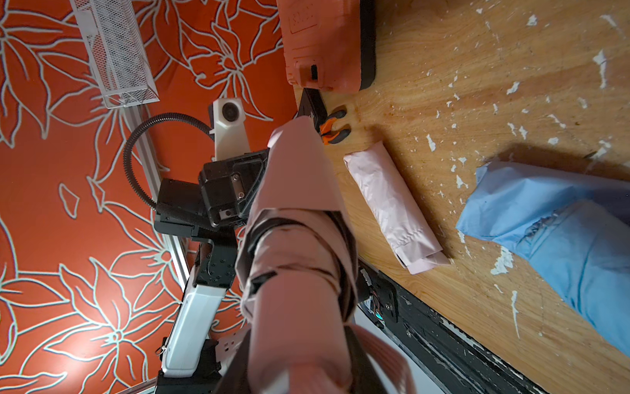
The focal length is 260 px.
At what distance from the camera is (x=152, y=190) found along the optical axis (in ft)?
2.17

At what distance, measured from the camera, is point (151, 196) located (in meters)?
0.68

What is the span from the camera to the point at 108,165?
0.64 m

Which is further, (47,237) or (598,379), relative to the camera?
(47,237)

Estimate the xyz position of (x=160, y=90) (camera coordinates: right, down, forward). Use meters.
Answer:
(-0.405, -0.261, 0.656)

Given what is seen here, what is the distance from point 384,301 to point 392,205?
0.25 meters

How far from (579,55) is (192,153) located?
0.73 metres

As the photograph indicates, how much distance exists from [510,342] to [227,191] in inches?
13.63

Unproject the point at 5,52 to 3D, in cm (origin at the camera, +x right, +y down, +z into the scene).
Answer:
(-69.3, -30.1, 53.7)

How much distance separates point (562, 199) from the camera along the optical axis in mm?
198

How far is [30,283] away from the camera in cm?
61.2

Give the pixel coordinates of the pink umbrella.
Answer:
(294, 256)

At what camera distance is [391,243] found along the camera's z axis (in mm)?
364

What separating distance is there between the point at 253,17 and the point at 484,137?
2.292ft

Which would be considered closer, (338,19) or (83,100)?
(338,19)

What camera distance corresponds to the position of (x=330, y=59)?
38.2cm

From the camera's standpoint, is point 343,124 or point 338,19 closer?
point 338,19

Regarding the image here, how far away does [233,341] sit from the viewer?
47.3 centimetres
